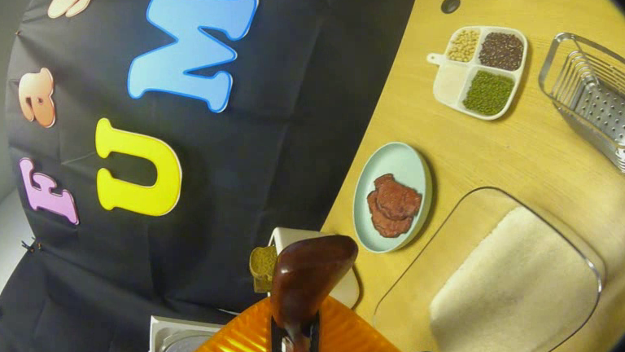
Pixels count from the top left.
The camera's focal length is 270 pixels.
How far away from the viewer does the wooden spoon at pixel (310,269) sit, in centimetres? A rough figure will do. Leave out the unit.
9
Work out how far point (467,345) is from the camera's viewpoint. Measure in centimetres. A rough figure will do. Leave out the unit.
20
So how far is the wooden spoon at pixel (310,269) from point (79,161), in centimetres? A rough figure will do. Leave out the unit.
90
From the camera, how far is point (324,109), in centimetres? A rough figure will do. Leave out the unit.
62
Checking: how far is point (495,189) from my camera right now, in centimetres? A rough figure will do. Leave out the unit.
25
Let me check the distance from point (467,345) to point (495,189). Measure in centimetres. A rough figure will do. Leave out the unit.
21
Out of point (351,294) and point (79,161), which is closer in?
point (351,294)
